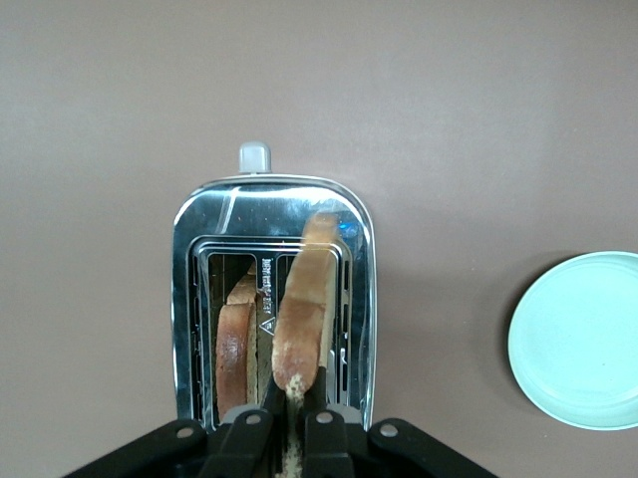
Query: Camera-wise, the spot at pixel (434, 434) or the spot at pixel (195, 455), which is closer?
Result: spot at pixel (195, 455)
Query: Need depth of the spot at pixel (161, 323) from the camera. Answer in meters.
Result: 0.488
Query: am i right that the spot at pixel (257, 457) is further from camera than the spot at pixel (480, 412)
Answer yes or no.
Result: no
